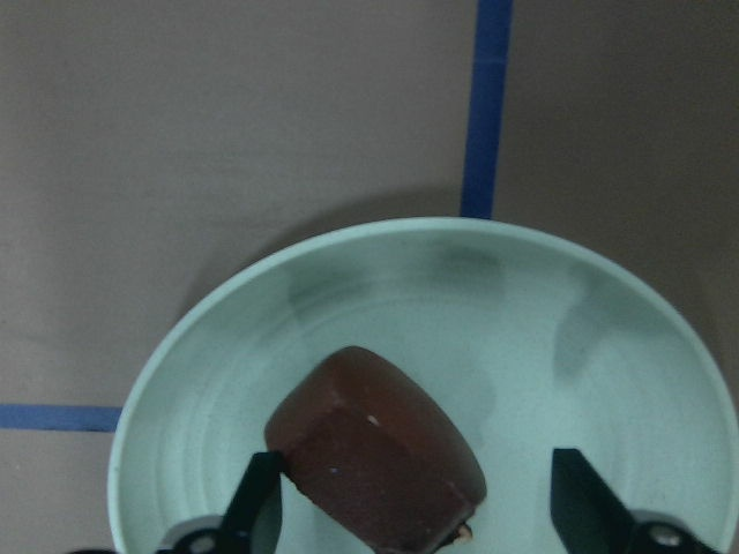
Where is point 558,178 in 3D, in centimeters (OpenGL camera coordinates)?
(5.6, 3.0, -16.3)

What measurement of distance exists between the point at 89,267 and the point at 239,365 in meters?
0.057

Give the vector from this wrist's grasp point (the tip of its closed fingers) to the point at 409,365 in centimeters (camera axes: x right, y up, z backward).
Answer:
(0.0, 2.9, -1.7)

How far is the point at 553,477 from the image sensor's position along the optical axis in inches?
5.92

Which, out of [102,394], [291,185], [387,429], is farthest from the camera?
[102,394]

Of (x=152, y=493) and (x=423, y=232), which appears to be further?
(x=152, y=493)

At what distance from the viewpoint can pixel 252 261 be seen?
0.170m

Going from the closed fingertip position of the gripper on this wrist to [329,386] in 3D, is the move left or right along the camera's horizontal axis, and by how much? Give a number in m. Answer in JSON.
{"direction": "left", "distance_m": 0.024}

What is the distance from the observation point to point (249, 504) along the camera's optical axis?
0.413 feet

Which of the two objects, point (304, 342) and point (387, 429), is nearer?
point (387, 429)

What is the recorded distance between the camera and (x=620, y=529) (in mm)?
117

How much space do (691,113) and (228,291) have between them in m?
0.144

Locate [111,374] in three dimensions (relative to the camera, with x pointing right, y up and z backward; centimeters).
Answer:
(-8.9, -3.4, -18.1)

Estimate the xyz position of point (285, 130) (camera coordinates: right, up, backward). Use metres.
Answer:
(-0.026, 0.043, -0.158)

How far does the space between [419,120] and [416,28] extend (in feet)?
0.082

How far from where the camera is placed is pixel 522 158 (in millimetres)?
161

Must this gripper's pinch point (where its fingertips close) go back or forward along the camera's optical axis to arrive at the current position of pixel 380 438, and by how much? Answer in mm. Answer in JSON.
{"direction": "back", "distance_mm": 22}

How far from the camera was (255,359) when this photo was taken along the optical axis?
6.81 inches

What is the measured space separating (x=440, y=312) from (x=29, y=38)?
144 millimetres

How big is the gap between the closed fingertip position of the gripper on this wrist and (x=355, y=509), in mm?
24

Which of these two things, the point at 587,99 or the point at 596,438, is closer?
the point at 587,99

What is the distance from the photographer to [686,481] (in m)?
0.175

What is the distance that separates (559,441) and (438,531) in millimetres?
63

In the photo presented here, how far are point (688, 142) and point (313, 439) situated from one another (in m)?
0.140

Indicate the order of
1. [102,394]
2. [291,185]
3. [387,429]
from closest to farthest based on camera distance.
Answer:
1. [387,429]
2. [291,185]
3. [102,394]

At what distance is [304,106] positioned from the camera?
15.6 centimetres

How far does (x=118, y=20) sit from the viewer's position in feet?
0.489
